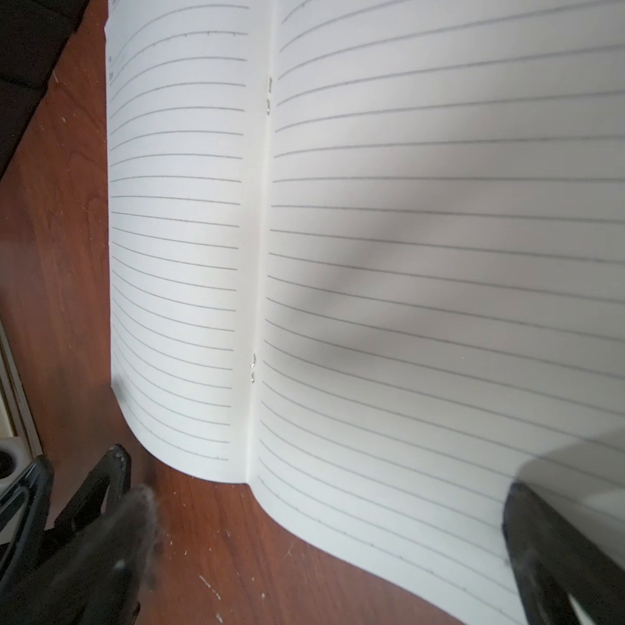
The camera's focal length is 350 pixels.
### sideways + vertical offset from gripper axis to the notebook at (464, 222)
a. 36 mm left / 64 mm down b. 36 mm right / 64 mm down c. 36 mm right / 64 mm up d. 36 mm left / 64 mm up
c

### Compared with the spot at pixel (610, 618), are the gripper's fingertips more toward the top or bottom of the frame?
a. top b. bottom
a

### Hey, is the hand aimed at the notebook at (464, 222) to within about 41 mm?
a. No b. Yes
a

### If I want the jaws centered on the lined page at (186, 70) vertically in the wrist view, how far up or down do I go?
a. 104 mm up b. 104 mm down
a

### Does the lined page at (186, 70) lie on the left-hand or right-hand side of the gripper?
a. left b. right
a

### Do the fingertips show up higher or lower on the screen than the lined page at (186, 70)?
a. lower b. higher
a

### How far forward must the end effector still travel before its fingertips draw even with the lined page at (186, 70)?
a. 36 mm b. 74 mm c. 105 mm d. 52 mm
c

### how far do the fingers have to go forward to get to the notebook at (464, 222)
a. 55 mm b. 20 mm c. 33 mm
c

